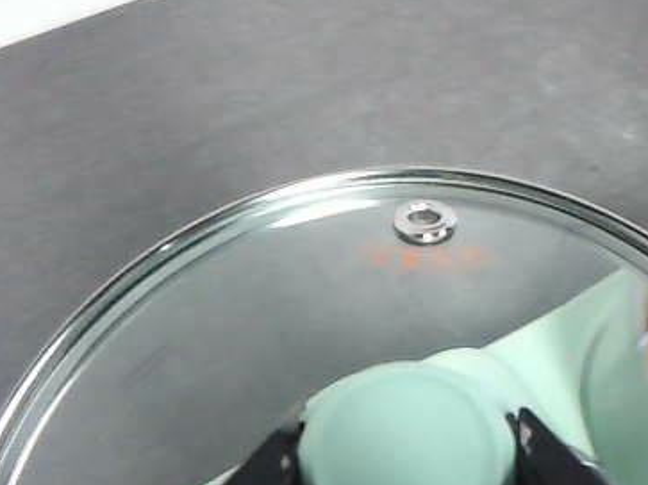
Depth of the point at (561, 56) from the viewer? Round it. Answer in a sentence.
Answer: The camera sees the point at (561, 56) at a depth of 0.56 meters.
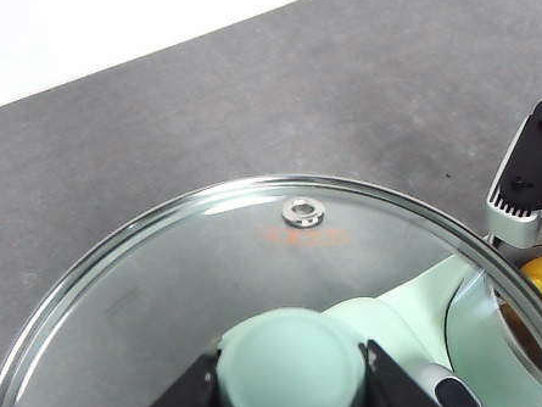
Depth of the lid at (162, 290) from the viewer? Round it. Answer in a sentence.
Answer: The camera sees the lid at (162, 290) at a depth of 0.16 meters.
